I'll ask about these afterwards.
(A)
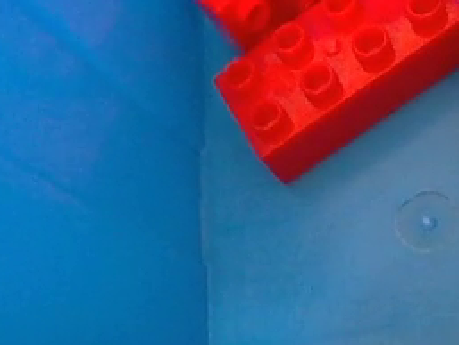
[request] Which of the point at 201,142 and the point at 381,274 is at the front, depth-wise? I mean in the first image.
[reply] the point at 381,274
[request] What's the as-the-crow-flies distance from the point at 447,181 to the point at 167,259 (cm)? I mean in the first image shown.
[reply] 7.5 cm
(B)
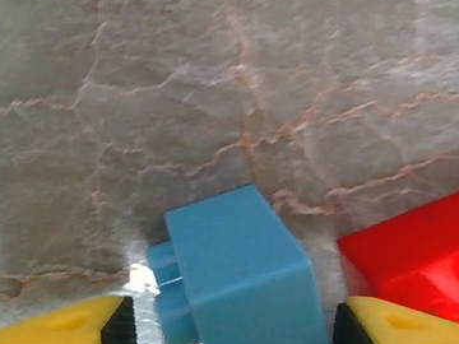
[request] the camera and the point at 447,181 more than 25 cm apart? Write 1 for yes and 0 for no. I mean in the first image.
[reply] 0
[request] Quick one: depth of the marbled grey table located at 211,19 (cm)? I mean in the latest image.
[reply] 9.0 cm
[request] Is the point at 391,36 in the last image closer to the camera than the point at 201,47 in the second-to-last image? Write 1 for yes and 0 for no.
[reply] 1
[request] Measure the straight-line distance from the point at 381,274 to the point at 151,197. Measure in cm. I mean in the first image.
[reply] 6.2 cm
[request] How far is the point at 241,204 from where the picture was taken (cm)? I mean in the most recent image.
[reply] 9.6 cm
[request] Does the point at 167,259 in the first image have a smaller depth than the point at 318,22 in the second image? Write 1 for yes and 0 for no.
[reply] 0
